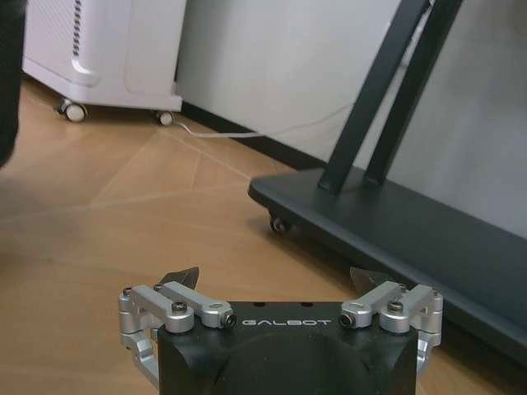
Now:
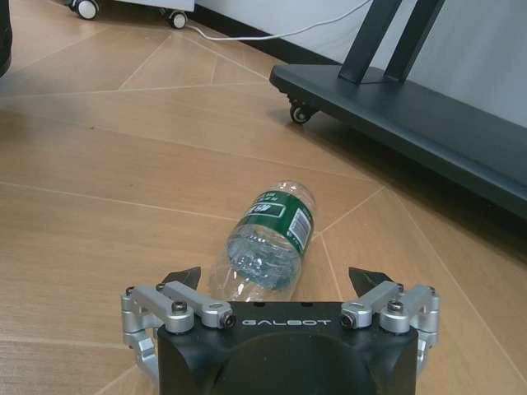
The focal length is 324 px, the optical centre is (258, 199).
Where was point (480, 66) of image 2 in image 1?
[455, 169]
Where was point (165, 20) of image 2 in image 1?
[152, 119]
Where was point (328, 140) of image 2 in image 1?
[310, 252]
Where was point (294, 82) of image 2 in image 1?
[272, 197]
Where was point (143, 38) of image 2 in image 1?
[129, 138]
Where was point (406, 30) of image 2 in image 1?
[381, 137]
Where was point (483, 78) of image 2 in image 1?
[459, 181]
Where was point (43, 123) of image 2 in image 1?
out of view
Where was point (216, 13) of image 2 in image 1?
[204, 110]
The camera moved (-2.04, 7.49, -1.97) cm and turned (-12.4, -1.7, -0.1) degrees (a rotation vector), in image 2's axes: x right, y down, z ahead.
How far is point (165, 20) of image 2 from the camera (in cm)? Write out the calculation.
Match in image 1: (152, 119)
Lens distortion: small
Without the rotation = (152, 119) rotated by (12.4, 1.7, 0.1) degrees = (155, 40)
Disparity in y = 40 - 20 = 20 px
Pixels from centre = 40 - 199 = -159 px
Depth = (focal length * move down - pixels from centre * move ahead) / disparity = (324 * 7.49 - (-159) * (-1.97)) / 20 = (2426.76 - 313.23) / 20 = 2113.53 / 20 = 105.7 cm
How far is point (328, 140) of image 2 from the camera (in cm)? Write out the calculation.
Match in image 1: (310, 252)
Lens distortion: small
Without the rotation = (310, 252) rotated by (12.4, 1.7, 0.1) degrees = (319, 182)
Disparity in y = 182 - 140 = 42 px
Pixels from centre = 182 - 199 = -17 px
Depth = (focal length * move down - pixels from centre * move ahead) / disparity = (324 * 7.49 - (-17) * (-1.97)) / 42 = (2426.76 - 33.49) / 42 = 2393.27 / 42 = 57.0 cm
